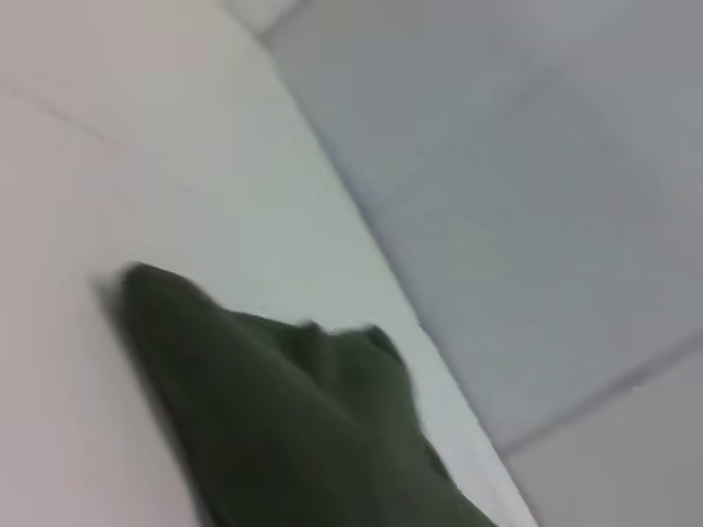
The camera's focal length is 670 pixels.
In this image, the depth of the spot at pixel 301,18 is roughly 114.0 cm.
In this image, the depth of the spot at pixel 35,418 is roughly 23.7 cm.
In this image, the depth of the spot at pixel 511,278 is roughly 89.3 cm.
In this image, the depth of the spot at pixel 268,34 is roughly 116.0 cm.
